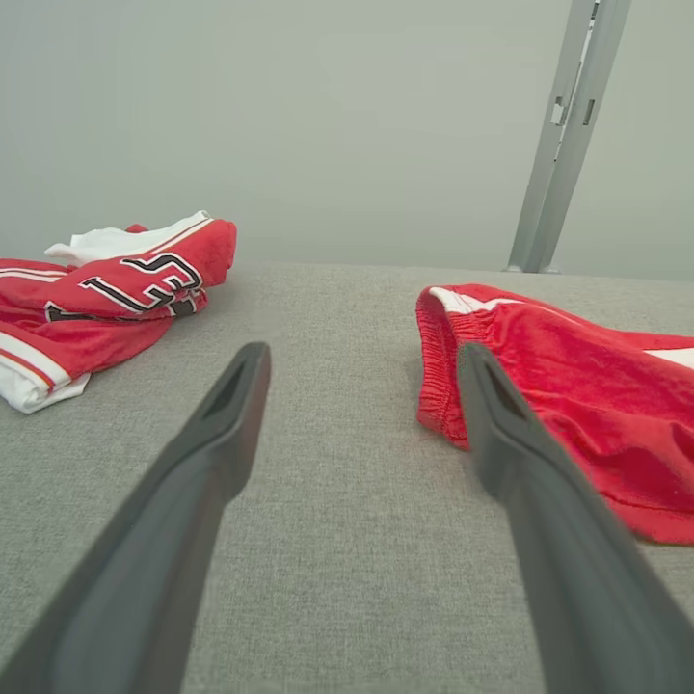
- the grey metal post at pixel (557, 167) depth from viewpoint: 70.8 centimetres.
